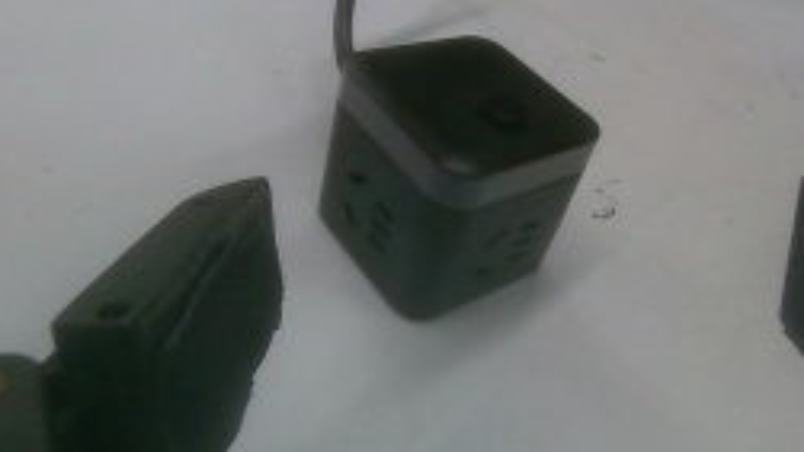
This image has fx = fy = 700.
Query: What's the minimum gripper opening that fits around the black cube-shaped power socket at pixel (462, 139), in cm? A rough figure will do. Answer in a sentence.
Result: To fit around the black cube-shaped power socket at pixel (462, 139), the fingers should spread 7 cm.
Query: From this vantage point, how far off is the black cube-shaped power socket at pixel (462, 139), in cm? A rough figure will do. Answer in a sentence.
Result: The z-distance from the camera to the black cube-shaped power socket at pixel (462, 139) is 18 cm.
